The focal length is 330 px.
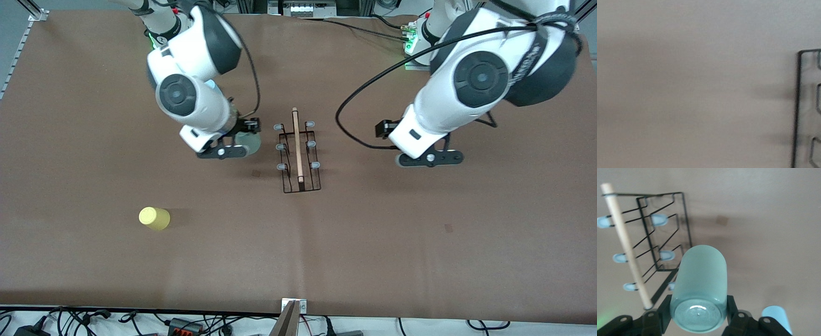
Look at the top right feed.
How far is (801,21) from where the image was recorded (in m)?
0.499

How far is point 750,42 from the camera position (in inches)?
19.71

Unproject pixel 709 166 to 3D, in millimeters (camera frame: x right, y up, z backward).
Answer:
(1, -141, -549)

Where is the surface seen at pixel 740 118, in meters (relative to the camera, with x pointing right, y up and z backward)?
(0.050, -0.055, -0.530)

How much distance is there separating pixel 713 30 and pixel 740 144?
0.191 m

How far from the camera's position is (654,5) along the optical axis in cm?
47.6

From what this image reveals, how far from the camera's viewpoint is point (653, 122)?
52.1 cm

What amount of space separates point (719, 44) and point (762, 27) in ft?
0.218

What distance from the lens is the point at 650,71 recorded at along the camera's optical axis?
1.640ft

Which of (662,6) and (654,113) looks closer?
(662,6)

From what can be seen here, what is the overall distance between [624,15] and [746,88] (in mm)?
215

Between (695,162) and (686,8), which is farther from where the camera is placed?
(695,162)

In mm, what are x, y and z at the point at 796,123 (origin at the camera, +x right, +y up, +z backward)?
(138, -63, -536)

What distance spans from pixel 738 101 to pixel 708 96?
0.159 ft

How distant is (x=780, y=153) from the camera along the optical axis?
55.1 centimetres

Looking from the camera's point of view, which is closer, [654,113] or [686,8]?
[686,8]

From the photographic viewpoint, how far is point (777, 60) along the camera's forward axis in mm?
511

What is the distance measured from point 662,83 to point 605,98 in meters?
0.095

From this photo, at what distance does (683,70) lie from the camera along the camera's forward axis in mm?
504

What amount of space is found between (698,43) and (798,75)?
0.524 feet

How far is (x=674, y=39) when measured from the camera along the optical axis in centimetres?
49.0
